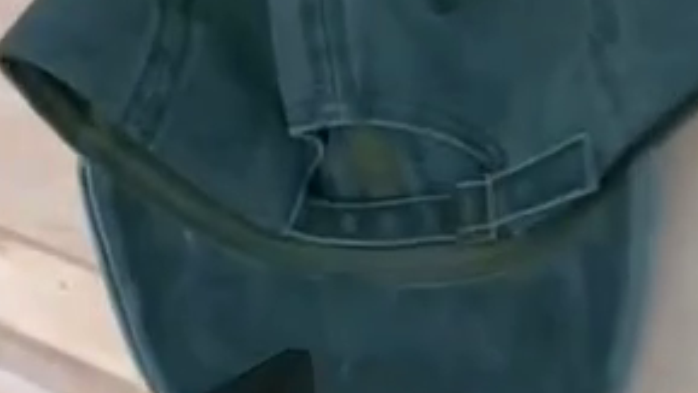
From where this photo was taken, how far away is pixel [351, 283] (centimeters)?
It's 27.2 cm away.
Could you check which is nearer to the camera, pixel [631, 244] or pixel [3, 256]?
I'd say pixel [631, 244].
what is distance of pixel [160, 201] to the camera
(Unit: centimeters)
Pixel [160, 201] sits about 24.8 cm away.
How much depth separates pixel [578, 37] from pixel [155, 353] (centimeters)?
Pixel [155, 353] is farther by 4.8 cm.
